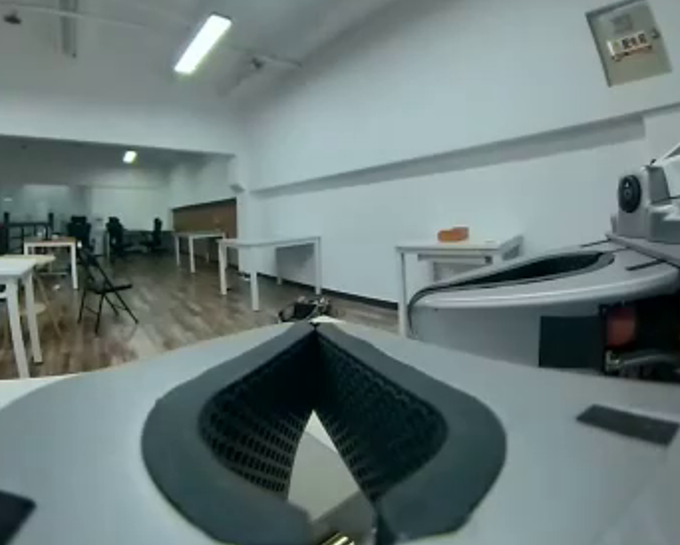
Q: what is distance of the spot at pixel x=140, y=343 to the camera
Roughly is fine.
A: 2.3 m
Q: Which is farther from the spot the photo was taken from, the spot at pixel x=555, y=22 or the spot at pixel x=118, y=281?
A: the spot at pixel x=118, y=281
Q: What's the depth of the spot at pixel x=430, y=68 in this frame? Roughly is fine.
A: 2.1 m
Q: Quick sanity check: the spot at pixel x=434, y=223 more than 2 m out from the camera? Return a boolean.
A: true
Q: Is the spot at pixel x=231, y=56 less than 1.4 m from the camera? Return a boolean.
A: false
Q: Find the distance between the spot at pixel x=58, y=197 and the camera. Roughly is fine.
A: 4.2 m
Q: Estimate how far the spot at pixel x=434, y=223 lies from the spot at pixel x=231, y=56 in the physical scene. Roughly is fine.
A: 3.4 m
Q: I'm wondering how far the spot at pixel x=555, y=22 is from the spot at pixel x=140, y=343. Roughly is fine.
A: 4.0 m
